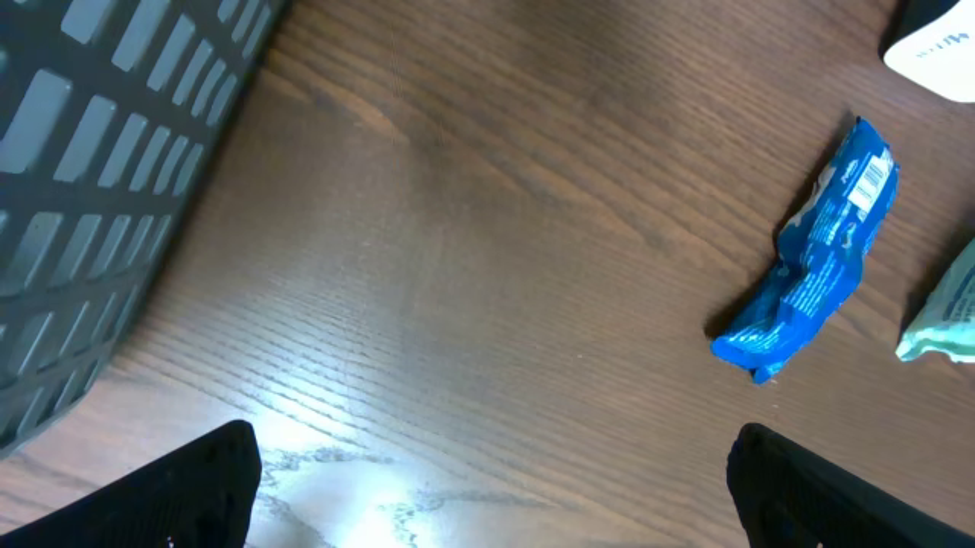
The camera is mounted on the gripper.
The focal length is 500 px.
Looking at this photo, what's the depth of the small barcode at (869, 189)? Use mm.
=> 305 mm
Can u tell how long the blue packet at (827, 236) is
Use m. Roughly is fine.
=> 0.16 m
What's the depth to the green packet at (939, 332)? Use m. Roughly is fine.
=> 0.34 m
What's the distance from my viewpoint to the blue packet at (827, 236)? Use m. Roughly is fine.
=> 0.30 m
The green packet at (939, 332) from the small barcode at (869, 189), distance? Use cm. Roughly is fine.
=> 13 cm
